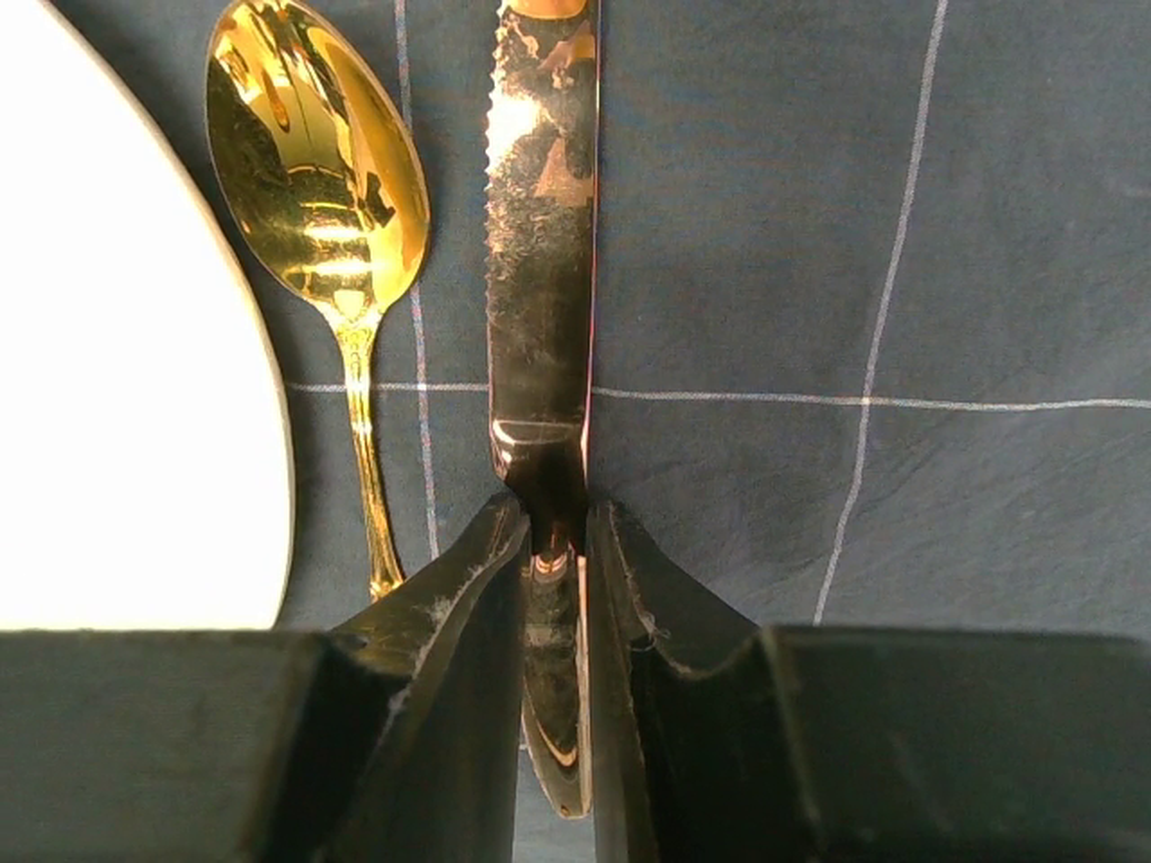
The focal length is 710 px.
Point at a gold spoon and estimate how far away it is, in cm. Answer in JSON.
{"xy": [313, 153], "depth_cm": 10.7}
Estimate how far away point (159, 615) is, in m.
0.157
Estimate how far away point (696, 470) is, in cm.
14.6
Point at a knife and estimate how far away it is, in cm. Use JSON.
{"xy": [545, 76], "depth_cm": 11.4}
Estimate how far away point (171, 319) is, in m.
0.128
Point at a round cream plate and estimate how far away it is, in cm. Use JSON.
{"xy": [146, 441], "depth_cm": 14.0}
